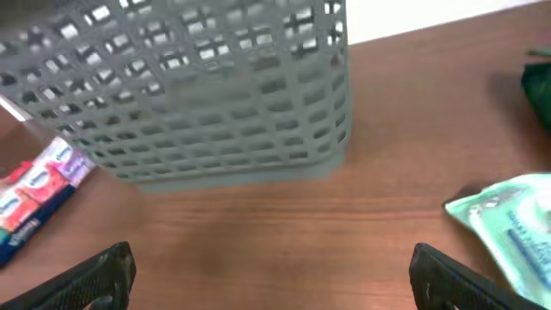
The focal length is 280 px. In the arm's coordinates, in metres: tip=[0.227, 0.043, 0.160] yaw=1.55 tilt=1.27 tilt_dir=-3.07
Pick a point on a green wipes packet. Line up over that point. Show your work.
Green wipes packet: at (505, 213)
Going straight down, the gripper lands: below the image
Gap right in the image ≈ 0.139 m
Gap up in the image ≈ 0.076 m
Image right, in the arm's axes = (cos(yaw), sin(yaw)) = (cos(1.55), sin(1.55)) = (0.021, 1.000)
Image up, in the arm's axes = (-sin(yaw), cos(yaw)) = (-1.000, 0.021)
Move = gap right × image right + gap up × image up = 0.139 × (0.021, 1.000) + 0.076 × (-1.000, 0.021) = (-0.073, 0.141) m
Target = tip + move = (0.227, 0.043) + (-0.073, 0.141) = (0.154, 0.184) m
Length of the move = √((-0.073)² + 0.141²) = 0.159 m
Lined up to begin with (within 0.02 m)? 0.159 ≥ 0.02, so no
